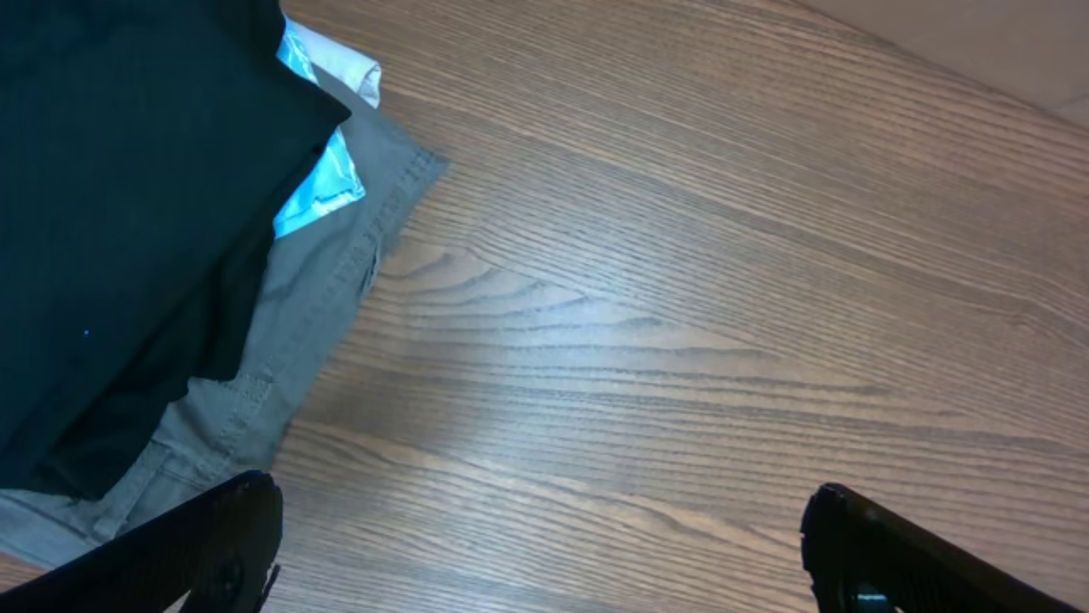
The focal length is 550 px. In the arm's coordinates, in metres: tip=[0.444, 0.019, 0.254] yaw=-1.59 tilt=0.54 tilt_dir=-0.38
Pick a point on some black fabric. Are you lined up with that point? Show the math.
Black fabric: at (167, 128)
Spot straight below the gripper: (458, 380)
Offset right in the image ≈ -0.120 m
Offset up in the image ≈ 0.107 m
Image right, in the arm's axes = (cos(yaw), sin(yaw)) = (cos(-1.59), sin(-1.59)) = (-0.019, -1.000)
Image up, in the arm's axes = (-sin(yaw), cos(yaw)) = (1.000, -0.019)
Move = offset right · image right + offset up · image up = -0.120 · (-0.019, -1.000) + 0.107 · (1.000, -0.019) = (0.109, 0.118) m
New position = tip + move = (0.444, 0.019) + (0.109, 0.118) = (0.553, 0.137) m
Distance to move = √(0.109² + 0.118²) = 0.161 m
Lined up (within 0.02 m)? 0.161 ≥ 0.02, so no
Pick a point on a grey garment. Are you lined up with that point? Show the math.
Grey garment: at (216, 436)
Spot straight below the gripper: (458, 380)
Offset right in the image ≈ -0.119 m
Offset up in the image ≈ -0.021 m
Image right, in the arm's axes = (cos(yaw), sin(yaw)) = (cos(-1.59), sin(-1.59)) = (-0.019, -1.000)
Image up, in the arm's axes = (-sin(yaw), cos(yaw)) = (1.000, -0.019)
Move = offset right · image right + offset up · image up = -0.119 · (-0.019, -1.000) + (-0.021) · (1.000, -0.019) = (-0.019, 0.119) m
New position = tip + move = (0.444, 0.019) + (-0.019, 0.119) = (0.425, 0.138) m
Distance to move = √((-0.019)² + 0.119²) = 0.121 m
Lined up (within 0.02 m)? 0.121 ≥ 0.02, so no
